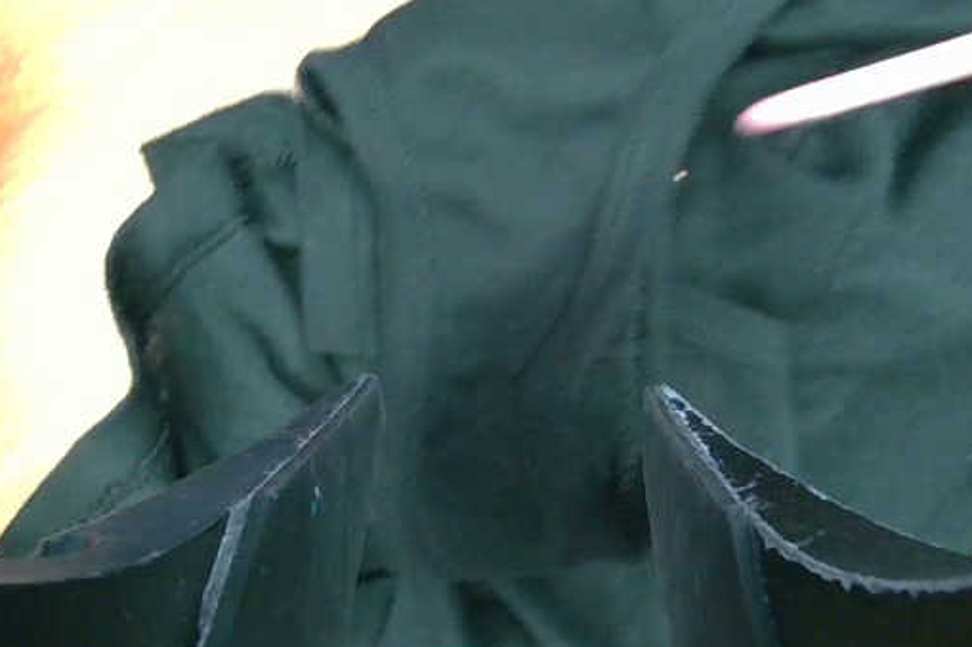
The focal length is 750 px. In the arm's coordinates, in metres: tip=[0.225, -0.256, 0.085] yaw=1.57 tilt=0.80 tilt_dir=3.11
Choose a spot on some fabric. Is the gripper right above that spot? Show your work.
Fabric: pixel (896, 292)
Spot straight below the gripper: (509, 376)
Offset right in the image ≈ 0.094 m
Offset up in the image ≈ 0.020 m
Image right, in the arm's axes = (cos(yaw), sin(yaw)) = (cos(1.57), sin(1.57)) = (0.001, 1.000)
Image up, in the arm's axes = (-sin(yaw), cos(yaw)) = (-1.000, 0.001)
Move = offset right · image right + offset up · image up = 0.094 · (0.001, 1.000) + 0.020 · (-1.000, 0.001) = (-0.020, 0.094) m
Goal = tip + move = (0.225, -0.256) + (-0.020, 0.094) = (0.205, -0.162) m
Length of the move = √((-0.020)² + 0.094²) = 0.096 m
Lined up (within 0.02 m)? 0.096 ≥ 0.02, so no
